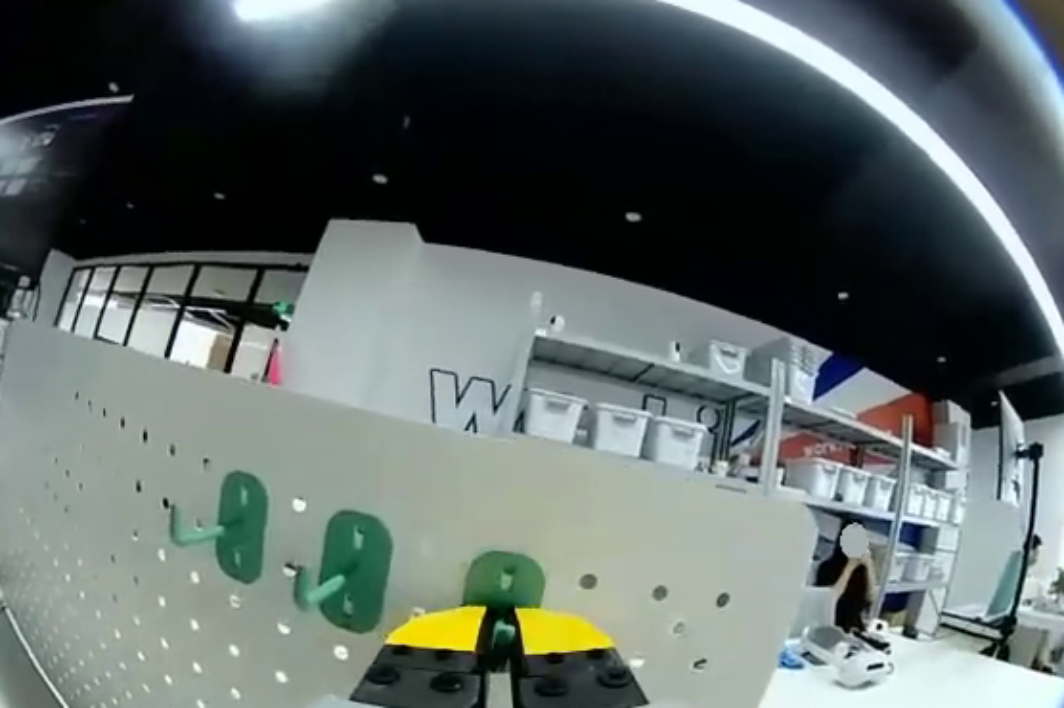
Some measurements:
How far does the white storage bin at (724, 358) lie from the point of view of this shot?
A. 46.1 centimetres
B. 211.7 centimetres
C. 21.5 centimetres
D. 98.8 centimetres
B. 211.7 centimetres
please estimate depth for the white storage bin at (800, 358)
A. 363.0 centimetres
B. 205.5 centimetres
B. 205.5 centimetres
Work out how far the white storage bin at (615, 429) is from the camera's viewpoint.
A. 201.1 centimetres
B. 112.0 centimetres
A. 201.1 centimetres
